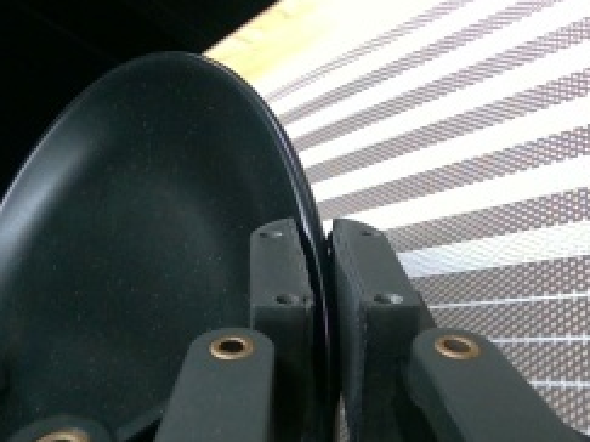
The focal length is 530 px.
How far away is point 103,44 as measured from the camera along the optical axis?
1.311 meters

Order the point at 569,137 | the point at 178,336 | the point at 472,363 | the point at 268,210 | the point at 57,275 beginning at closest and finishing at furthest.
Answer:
the point at 472,363 → the point at 268,210 → the point at 178,336 → the point at 569,137 → the point at 57,275

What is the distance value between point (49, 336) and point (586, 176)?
0.640 ft

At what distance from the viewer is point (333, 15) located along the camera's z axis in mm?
312

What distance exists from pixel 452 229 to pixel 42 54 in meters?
1.277

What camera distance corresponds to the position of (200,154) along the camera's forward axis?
16.5 centimetres

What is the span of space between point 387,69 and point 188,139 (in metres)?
0.129

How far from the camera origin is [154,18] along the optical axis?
4.540ft

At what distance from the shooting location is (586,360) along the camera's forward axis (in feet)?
0.488

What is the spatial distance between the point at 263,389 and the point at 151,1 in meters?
1.492

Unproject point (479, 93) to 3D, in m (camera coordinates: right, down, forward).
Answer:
(0.072, -0.050, 0.212)

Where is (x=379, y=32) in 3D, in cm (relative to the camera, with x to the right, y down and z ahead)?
(4.3, -9.6, 27.4)

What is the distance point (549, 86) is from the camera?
191mm

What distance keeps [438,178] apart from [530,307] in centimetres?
6.5

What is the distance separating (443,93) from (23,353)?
0.201 meters

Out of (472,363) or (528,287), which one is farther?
(528,287)

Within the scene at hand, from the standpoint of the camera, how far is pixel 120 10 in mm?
1329

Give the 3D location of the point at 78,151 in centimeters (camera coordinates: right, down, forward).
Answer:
(-8.8, -2.8, 21.1)

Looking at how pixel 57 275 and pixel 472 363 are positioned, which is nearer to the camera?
pixel 472 363

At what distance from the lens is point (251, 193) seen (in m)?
0.136

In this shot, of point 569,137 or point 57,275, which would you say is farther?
point 57,275

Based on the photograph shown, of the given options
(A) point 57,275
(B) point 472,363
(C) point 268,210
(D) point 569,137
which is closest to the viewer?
(B) point 472,363

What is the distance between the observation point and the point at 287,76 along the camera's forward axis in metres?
0.323
